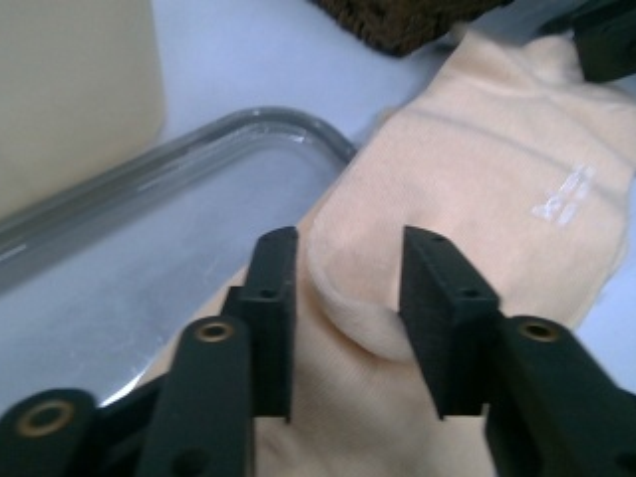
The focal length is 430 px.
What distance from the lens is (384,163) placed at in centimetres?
13.0

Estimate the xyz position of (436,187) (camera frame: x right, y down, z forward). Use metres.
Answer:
(0.035, -0.015, 0.129)

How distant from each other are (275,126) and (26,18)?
0.085m

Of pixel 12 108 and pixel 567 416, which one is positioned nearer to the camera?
pixel 567 416

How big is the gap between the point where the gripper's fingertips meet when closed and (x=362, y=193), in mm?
23

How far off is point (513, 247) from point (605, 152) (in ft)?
0.232

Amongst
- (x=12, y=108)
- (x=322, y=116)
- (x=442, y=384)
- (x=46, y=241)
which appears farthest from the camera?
(x=322, y=116)

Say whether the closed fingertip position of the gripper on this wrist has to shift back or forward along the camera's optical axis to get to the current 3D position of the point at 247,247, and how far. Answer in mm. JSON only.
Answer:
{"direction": "forward", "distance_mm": 24}

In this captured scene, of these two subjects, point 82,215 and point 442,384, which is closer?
point 442,384

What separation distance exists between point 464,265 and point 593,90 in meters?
0.151

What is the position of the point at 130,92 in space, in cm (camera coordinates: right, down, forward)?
(-5.6, -4.3, 12.6)

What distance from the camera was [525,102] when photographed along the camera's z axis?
168 mm

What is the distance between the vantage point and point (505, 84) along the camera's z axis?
171 millimetres

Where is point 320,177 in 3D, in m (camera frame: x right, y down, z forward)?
(0.001, -0.021, 0.153)

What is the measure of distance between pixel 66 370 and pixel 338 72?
14.9 cm

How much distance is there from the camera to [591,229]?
0.450ft

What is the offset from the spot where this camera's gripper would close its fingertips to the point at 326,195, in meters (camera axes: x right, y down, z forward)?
(-0.004, -0.020, 0.011)

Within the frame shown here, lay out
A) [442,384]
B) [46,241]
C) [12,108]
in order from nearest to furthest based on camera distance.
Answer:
1. [442,384]
2. [12,108]
3. [46,241]

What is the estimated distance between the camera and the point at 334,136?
0.160m

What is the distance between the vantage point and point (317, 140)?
161 millimetres

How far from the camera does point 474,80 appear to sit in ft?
0.562

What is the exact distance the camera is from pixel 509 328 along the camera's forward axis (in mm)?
67

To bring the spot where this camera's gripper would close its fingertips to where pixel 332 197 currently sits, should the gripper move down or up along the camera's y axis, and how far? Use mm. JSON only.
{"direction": "up", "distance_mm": 19}

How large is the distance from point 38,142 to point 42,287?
42 mm

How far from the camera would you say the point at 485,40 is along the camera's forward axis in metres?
0.177

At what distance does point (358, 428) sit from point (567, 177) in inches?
4.48

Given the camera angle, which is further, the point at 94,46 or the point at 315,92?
the point at 315,92
